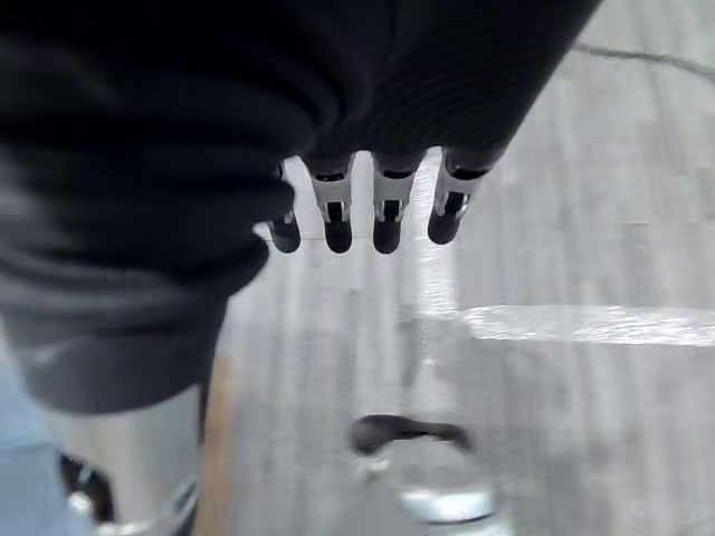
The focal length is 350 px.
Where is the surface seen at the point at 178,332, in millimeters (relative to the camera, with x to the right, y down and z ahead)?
(-30, 8, 66)

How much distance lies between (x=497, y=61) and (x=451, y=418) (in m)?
0.58

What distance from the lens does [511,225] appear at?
58.6cm

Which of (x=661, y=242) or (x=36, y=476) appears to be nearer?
(x=36, y=476)

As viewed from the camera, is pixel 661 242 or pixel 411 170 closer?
pixel 411 170

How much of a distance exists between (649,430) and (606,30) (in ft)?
2.17

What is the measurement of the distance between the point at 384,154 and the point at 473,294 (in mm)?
530

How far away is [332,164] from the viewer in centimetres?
11.7

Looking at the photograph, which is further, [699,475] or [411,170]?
[699,475]

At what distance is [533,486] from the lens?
20.42 inches

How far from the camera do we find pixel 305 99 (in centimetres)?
6.1

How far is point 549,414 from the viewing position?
0.53 metres

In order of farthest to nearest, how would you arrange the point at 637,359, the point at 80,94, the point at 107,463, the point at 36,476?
1. the point at 637,359
2. the point at 36,476
3. the point at 107,463
4. the point at 80,94

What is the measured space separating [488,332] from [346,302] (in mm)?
244

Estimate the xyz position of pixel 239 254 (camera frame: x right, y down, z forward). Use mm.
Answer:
(-20, -6, 70)

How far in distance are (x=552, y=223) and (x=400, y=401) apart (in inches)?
15.02

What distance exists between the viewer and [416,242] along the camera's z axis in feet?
2.05

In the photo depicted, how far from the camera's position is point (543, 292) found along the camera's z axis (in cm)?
55.6

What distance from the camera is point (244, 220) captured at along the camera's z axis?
0.220 ft

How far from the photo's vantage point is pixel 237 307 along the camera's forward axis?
0.71m

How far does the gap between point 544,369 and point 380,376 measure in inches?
9.99

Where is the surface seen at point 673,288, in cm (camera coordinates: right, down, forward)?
(48.9, 0.3, 51.0)

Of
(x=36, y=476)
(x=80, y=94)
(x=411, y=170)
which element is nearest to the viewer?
(x=80, y=94)
